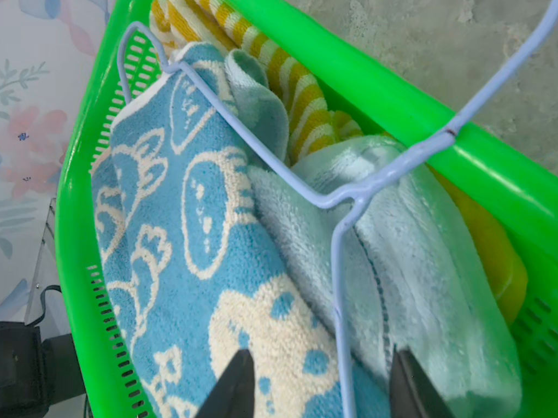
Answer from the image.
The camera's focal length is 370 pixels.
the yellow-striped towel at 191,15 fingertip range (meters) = 0.207
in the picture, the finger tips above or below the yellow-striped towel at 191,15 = below
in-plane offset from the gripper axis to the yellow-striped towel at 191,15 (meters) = 0.088 left; 0.062 up
